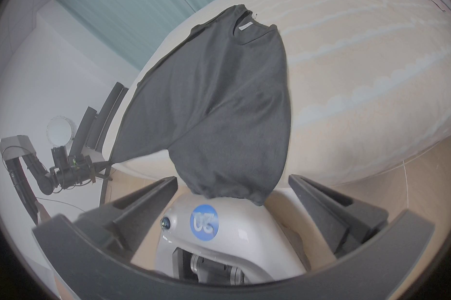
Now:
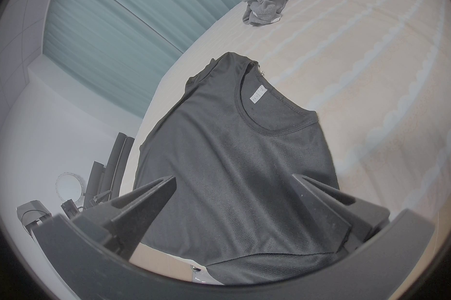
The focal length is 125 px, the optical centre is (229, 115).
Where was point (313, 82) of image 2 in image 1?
[290, 22]
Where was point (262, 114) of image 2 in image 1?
[246, 39]
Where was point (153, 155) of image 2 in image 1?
[149, 84]
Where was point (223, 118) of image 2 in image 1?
[217, 44]
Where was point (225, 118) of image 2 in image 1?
[218, 44]
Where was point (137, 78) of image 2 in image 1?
[144, 30]
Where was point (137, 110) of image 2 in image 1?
[137, 63]
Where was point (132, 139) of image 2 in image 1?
[127, 89]
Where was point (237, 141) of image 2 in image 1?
[223, 54]
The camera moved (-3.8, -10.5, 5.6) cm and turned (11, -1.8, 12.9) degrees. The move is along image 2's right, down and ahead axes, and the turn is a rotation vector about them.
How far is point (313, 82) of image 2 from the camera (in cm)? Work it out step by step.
In image 1: (290, 22)
Lens distortion: too large to triangulate
Depth by eye ≈ 15.3 cm
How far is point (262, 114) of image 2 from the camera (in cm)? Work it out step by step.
In image 1: (246, 39)
Lens distortion: too large to triangulate
Depth by eye ≈ 18.2 cm
